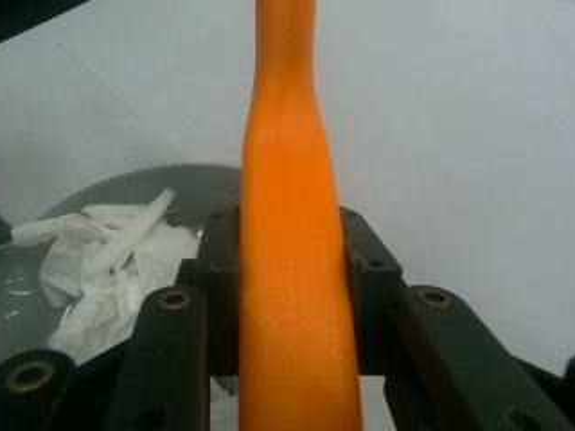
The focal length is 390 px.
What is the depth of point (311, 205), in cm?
9.2
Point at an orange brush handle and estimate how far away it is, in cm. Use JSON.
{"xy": [297, 356], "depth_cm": 7.3}
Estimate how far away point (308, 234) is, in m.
0.087
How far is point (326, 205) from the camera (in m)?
0.092
